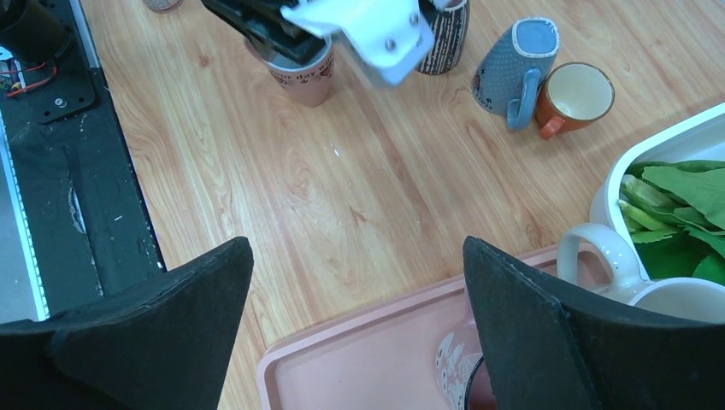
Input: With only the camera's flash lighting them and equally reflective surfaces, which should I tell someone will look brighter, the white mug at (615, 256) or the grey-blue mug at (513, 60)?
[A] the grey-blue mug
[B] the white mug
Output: B
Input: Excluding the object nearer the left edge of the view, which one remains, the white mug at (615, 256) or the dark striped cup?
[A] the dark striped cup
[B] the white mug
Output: B
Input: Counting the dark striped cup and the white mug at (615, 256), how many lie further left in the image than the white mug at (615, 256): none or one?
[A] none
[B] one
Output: B
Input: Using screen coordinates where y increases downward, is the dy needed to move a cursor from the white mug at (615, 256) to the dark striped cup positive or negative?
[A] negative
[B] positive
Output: A
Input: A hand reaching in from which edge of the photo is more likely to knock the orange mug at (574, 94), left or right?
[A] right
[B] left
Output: A
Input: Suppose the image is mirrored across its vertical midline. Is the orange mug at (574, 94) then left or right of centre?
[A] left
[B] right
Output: A
